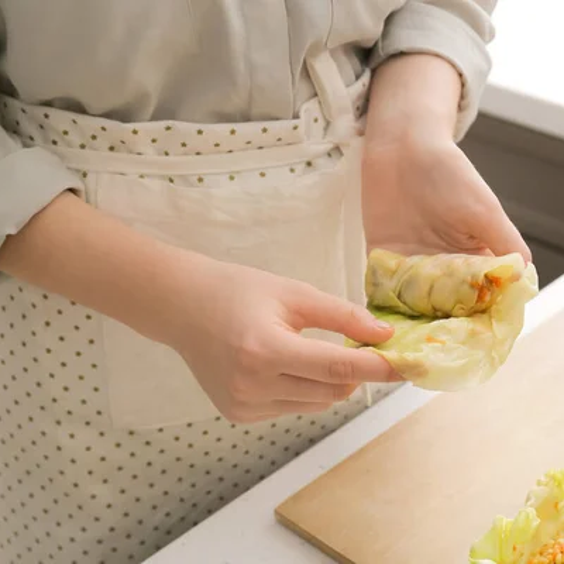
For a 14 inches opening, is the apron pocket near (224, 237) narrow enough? Yes
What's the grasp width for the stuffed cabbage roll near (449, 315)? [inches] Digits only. 4.7
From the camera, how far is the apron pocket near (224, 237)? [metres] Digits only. 1.066
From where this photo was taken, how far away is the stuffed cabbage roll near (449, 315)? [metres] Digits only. 1.042
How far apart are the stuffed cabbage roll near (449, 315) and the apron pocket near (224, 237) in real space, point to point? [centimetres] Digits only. 16.9
